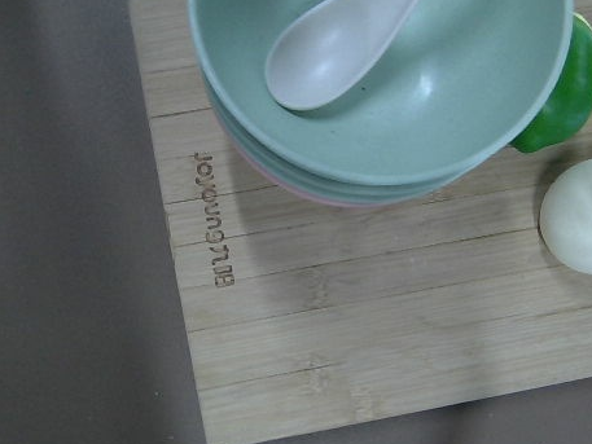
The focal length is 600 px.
Operator: Could you estimate how far the surface at (288, 321) is from the camera?
Robot: 12.4 inches
Operator: Please tell me the depth of the surface at (298, 325) as seen from the camera.
Robot: 12.4 inches
Operator: What's the camera depth reading for the surface at (547, 434)?
Robot: 12.9 inches
Operator: Is distance camera to the surface at (110, 377) smaller than 6 inches?
Robot: no
Operator: For this image, determine the depth of the surface at (279, 38).
Robot: 10.1 inches
Operator: the depth at the surface at (434, 223)?
Robot: 12.7 inches
Operator: What depth does the camera see the surface at (342, 325) at?
Robot: 12.5 inches
